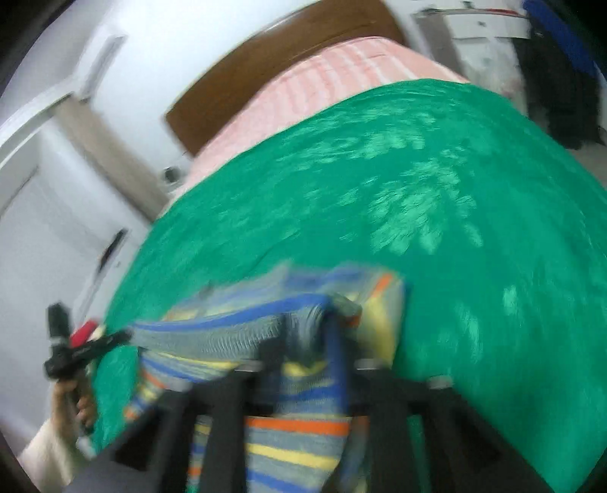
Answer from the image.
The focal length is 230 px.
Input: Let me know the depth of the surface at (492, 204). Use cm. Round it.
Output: 17 cm
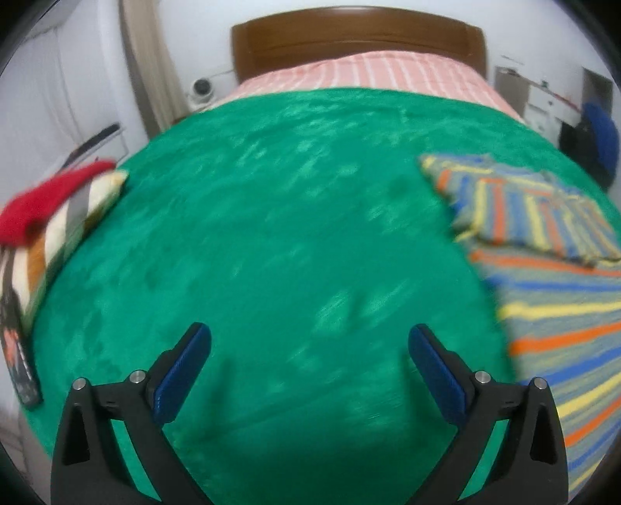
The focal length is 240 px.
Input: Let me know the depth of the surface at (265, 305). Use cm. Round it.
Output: 15 cm
